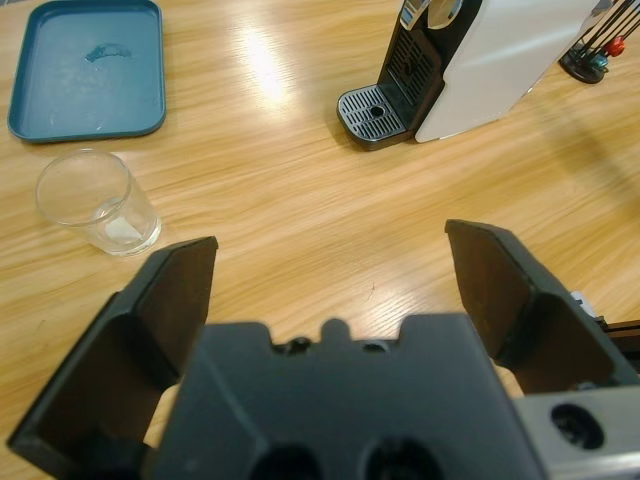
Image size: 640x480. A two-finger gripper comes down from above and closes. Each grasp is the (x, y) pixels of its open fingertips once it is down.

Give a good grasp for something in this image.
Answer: [[45, 225], [134, 166]]

